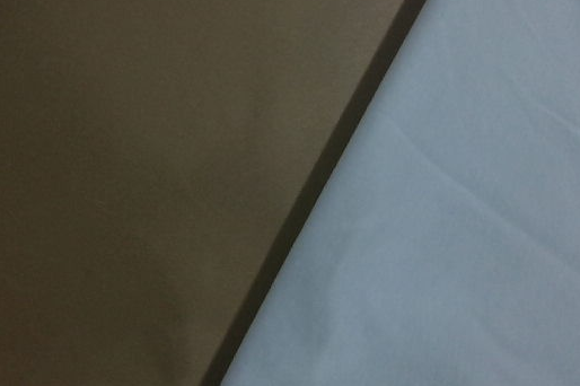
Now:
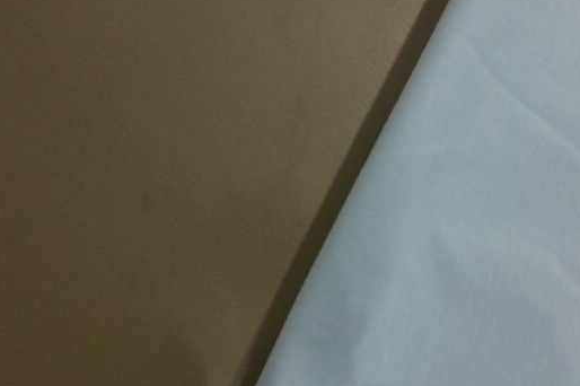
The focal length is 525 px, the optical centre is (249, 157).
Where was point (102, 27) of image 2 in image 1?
[48, 111]
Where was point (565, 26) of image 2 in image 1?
[493, 103]
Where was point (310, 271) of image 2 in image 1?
[242, 338]
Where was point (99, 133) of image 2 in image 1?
[42, 211]
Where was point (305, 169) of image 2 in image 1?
[239, 242]
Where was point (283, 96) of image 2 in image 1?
[221, 173]
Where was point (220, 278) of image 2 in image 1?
[154, 346]
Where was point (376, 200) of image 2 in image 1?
[306, 270]
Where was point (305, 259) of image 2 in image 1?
[237, 327]
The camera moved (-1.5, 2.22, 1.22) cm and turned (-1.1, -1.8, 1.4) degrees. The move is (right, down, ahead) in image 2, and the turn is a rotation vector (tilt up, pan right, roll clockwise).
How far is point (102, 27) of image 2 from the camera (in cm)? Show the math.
Match in image 1: (48, 111)
Lens distortion: small
With the camera's turn undone = (48, 111) rotated by (1.1, 1.8, -1.4) degrees = (65, 106)
Parallax in y = 106 - 27 = 79 px
Pixels from centre = 106 - 157 = -51 px
Depth = (focal length * move down - pixels from centre * move ahead) / parallax = (525 * 2.22 - (-51) * 1.22) / 79 = (1165.5 - (-62.22)) / 79 = 1227.72 / 79 = 15.5 cm
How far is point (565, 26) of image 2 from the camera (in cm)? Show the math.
Match in image 1: (493, 103)
Lens distortion: small
With the camera's turn undone = (493, 103) rotated by (1.1, 1.8, -1.4) degrees = (512, 86)
Parallax in y = 86 - 26 = 60 px
Pixels from centre = 86 - 157 = -71 px
Depth = (focal length * move down - pixels from centre * move ahead) / parallax = (525 * 2.22 - (-71) * 1.22) / 60 = (1165.5 - (-86.62)) / 60 = 1252.12 / 60 = 20.9 cm
